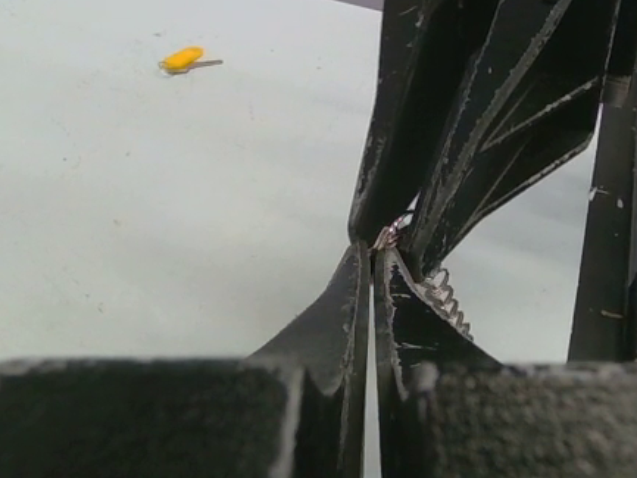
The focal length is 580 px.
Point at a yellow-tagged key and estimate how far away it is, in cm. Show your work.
Position in the image: (178, 62)
Opposite edges: (165, 70), (203, 50)
Apparent span = √((203 - 165)² + (70 - 50)²) = 43 px
Physical span ≈ 4.5 cm
Distance from the camera = focal length × physical span / apparent span = 580 × 4.5 / 43 = 60.7 cm
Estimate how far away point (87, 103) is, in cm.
51.3
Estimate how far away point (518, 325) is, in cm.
37.9
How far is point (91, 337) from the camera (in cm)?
34.3
